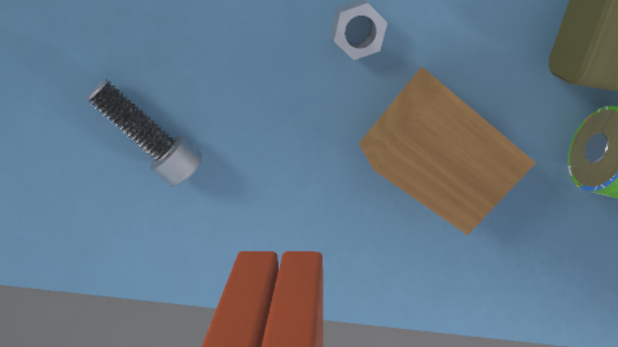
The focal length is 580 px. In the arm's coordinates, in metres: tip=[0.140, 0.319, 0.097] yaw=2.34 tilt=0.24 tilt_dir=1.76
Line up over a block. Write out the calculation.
Block: at (443, 153)
Going straight down, the gripper lands at: (244, 89)
Gap right in the image ≈ 0.065 m
Gap up in the image ≈ -0.018 m
Image right, in the arm's axes = (cos(yaw), sin(yaw)) = (cos(2.34), sin(2.34)) = (-0.696, 0.718)
Image up, in the arm's axes = (-sin(yaw), cos(yaw)) = (-0.718, -0.696)
Move = gap right · image right + gap up · image up = 0.065 · (-0.696, 0.718) + (-0.018) · (-0.718, -0.696) = (-0.032, 0.059) m
Goal = tip + move = (0.140, 0.319) + (-0.032, 0.059) = (0.108, 0.378) m
Distance to move = √((-0.032)² + 0.059²) = 0.067 m
Lined up before the move (within 0.02 m)? 0.067 ≥ 0.02, so no
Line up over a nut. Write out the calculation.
Nut: at (373, 34)
Going straight down, the gripper lands at: (244, 89)
Gap right in the image ≈ 0.043 m
Gap up in the image ≈ 0.018 m
Image right, in the arm's axes = (cos(yaw), sin(yaw)) = (cos(2.34), sin(2.34)) = (-0.696, 0.718)
Image up, in the arm's axes = (-sin(yaw), cos(yaw)) = (-0.718, -0.696)
Move = gap right · image right + gap up · image up = 0.043 · (-0.696, 0.718) + 0.018 · (-0.718, -0.696) = (-0.043, 0.018) m
Goal = tip + move = (0.140, 0.319) + (-0.043, 0.018) = (0.097, 0.337) m
Distance to move = √((-0.043)² + 0.018²) = 0.047 m
Lined up before the move (within 0.02 m)? 0.047 ≥ 0.02, so no
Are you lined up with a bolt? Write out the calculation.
Bolt: at (145, 132)
Going straight down, the gripper lands at: (244, 89)
Gap right in the image ≈ -0.033 m
Gap up in the image ≈ -0.008 m
Image right, in the arm's axes = (cos(yaw), sin(yaw)) = (cos(2.34), sin(2.34)) = (-0.696, 0.718)
Image up, in the arm's axes = (-sin(yaw), cos(yaw)) = (-0.718, -0.696)
Move = gap right · image right + gap up · image up = -0.033 · (-0.696, 0.718) + (-0.008) · (-0.718, -0.696) = (0.029, -0.018) m
Goal = tip + move = (0.140, 0.319) + (0.029, -0.018) = (0.169, 0.301) m
Distance to move = √(0.029² + (-0.018)²) = 0.034 m
Lined up (within 0.02 m)? 0.034 ≥ 0.02, so no
